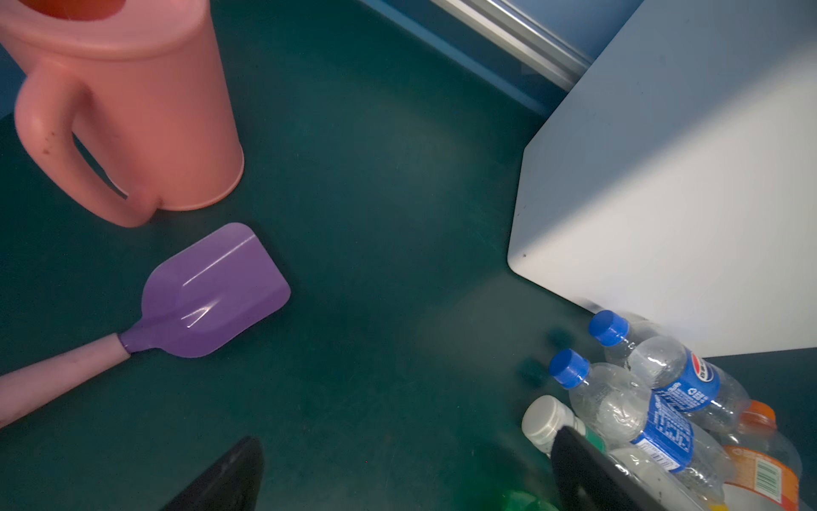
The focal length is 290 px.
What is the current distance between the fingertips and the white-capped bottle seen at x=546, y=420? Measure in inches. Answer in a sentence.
The gap from the gripper tips to the white-capped bottle seen at x=546, y=420 is around 7.3 inches.
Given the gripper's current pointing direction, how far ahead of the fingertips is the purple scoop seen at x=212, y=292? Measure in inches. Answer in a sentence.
The remaining forward travel before the fingers are even with the purple scoop seen at x=212, y=292 is 4.4 inches.
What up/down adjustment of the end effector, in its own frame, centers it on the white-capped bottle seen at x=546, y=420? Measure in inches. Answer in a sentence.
In the gripper frame, the vertical correction needed to align with the white-capped bottle seen at x=546, y=420 is 4.3 inches down.
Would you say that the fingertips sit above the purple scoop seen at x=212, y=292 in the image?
No.
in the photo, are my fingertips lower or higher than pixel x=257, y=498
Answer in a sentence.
The fingertips are higher in the photo.
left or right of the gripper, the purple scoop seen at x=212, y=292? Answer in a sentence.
The lateral correction needed for the purple scoop seen at x=212, y=292 is to the left.
